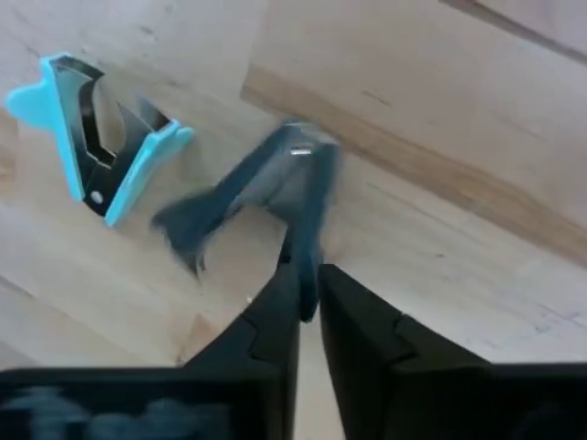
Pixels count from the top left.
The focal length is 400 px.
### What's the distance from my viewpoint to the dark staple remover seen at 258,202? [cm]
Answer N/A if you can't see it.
12.0

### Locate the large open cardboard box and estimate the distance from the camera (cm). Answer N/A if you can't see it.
N/A

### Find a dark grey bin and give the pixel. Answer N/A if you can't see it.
N/A

